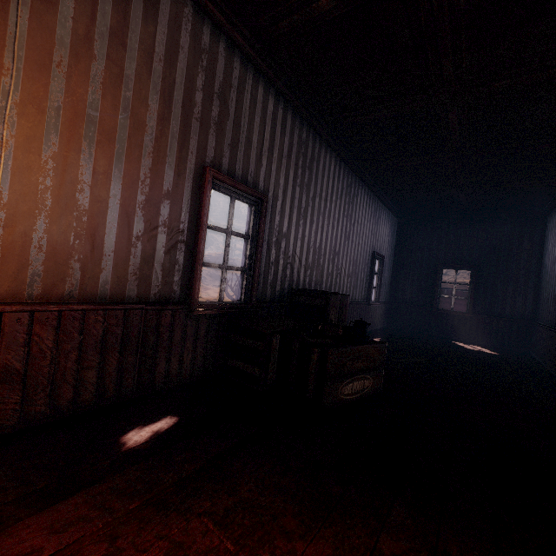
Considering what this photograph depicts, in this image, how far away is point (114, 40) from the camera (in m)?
2.15

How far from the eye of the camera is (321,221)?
5203 mm

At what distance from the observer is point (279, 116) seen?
153 inches

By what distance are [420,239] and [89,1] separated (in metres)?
9.60

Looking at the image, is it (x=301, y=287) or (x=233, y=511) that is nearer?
(x=233, y=511)

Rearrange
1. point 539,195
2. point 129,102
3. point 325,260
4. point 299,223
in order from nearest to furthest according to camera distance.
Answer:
point 129,102 < point 299,223 < point 325,260 < point 539,195

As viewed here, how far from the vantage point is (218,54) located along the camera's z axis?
2.95 m

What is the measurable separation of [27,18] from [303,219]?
3.60 metres

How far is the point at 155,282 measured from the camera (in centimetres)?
262

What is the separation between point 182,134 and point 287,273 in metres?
2.42

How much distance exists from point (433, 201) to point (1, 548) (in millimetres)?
9549

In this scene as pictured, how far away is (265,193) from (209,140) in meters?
1.05

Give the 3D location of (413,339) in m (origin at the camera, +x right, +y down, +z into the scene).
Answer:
(3.72, 1.67, 7.60)

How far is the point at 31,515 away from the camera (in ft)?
4.23

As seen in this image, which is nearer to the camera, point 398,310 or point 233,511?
point 233,511

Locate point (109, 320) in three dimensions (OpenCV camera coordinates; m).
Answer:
(-1.38, 0.35, 2.28)

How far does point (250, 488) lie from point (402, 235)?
962 cm

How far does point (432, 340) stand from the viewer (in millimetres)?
7668

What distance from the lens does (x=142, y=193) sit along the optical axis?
2438mm

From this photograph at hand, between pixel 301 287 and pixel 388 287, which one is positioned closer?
pixel 301 287

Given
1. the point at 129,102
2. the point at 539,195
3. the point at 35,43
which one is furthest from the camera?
the point at 539,195

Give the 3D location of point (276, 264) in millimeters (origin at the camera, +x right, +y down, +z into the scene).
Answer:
(-20, -202, 4168)

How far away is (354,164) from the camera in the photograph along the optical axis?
6035 millimetres
